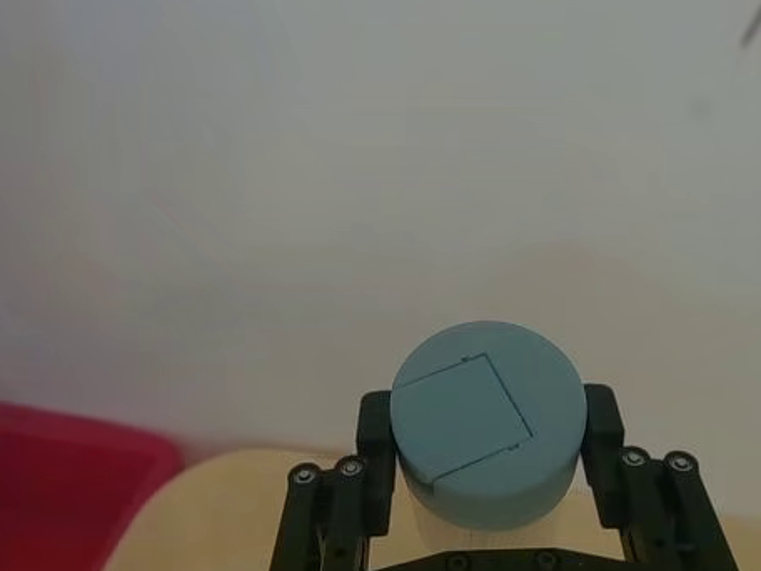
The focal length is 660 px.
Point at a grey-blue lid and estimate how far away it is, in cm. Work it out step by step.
Pixel: (484, 428)
Edges: (460, 523), (509, 325)
Size in the image = sqrt((509 - 460)^2 + (523 - 325)^2) = 204 px
True size ≈ 5.1 cm
Distance from the camera = focal length * true size / size in the image = 660 * 5.1 / 204 = 16.5 cm
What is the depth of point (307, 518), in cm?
13.7
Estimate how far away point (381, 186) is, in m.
0.264
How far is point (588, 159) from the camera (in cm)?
24.9
